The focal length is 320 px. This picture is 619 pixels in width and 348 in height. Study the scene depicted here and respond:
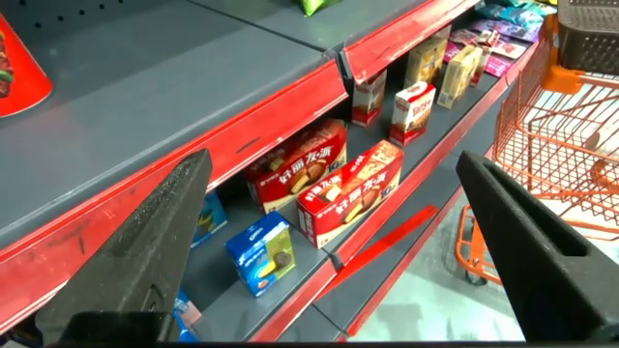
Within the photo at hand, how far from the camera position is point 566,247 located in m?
0.082

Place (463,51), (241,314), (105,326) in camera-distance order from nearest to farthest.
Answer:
(105,326), (241,314), (463,51)

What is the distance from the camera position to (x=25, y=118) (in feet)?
0.874

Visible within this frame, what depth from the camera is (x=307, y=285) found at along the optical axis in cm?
59.5

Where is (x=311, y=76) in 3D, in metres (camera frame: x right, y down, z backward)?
(0.006, -0.096, -0.297)

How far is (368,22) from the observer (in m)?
0.356

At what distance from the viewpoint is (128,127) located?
247 millimetres

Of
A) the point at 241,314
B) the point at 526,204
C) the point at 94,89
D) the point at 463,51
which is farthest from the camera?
the point at 463,51

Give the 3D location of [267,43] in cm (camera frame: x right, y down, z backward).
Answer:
(-4.0, -14.3, -33.5)

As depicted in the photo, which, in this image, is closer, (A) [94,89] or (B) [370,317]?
(A) [94,89]

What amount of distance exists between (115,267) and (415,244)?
3.563ft

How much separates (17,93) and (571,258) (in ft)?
1.210

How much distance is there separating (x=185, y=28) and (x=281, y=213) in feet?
1.343

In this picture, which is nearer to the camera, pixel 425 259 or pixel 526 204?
pixel 526 204

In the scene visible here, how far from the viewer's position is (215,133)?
250 millimetres

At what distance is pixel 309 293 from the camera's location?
0.606 m

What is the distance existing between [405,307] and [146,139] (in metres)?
1.004

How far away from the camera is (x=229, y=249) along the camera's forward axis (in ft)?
1.621

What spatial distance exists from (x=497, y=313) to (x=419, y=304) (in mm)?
247

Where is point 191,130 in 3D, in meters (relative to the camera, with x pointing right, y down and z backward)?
(-0.086, -0.038, -0.241)

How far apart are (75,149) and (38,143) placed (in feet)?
0.115

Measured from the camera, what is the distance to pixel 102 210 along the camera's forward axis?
20.7 centimetres

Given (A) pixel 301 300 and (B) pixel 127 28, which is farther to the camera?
(A) pixel 301 300
